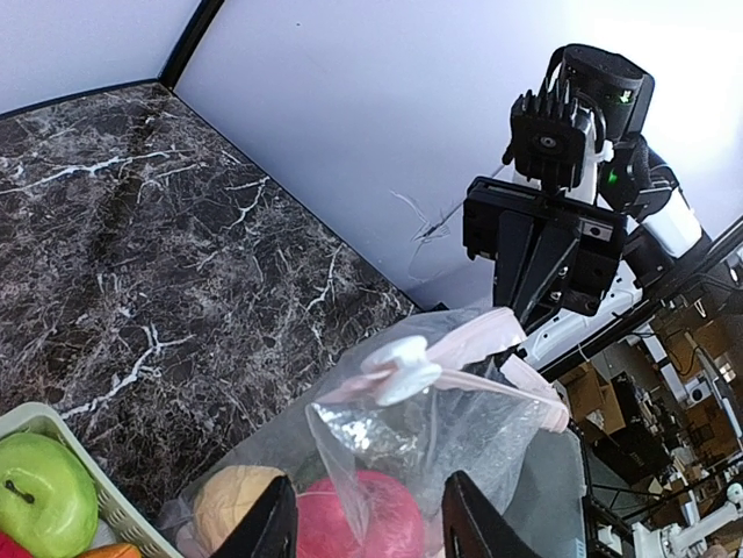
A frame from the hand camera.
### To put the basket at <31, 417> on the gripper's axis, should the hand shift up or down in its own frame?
down

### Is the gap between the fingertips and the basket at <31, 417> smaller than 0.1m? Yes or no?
no

